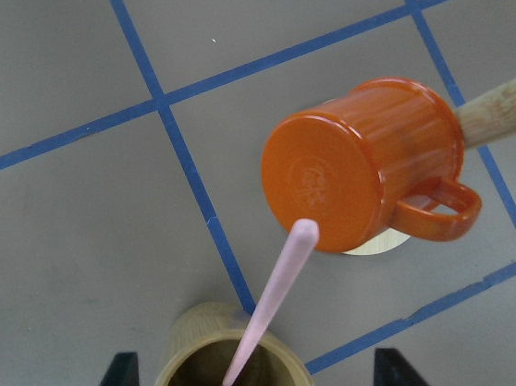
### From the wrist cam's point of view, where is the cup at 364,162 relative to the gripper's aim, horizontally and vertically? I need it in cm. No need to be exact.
To aim the arm at the cup at 364,162, jog it 4 cm right and 7 cm up.

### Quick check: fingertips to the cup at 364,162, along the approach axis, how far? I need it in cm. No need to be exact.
Measured along the approach axis, the fingertips are short of the cup at 364,162 by 2 cm.

